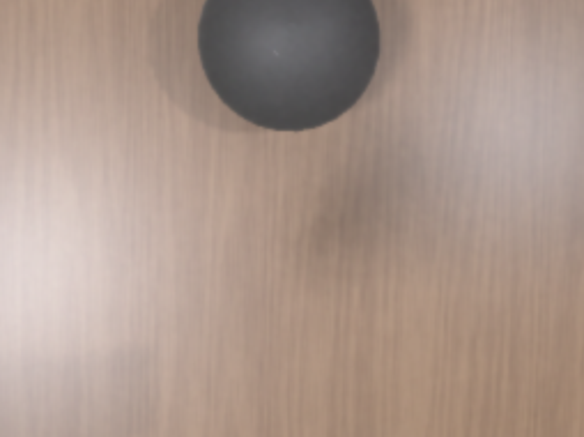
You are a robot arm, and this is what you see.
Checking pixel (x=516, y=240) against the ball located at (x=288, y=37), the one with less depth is the ball located at (x=288, y=37).
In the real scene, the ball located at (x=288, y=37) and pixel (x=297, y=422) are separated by 14.4 cm, point to point.
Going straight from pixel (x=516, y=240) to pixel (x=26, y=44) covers 18.7 cm.
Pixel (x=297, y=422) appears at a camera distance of 27.4 cm.
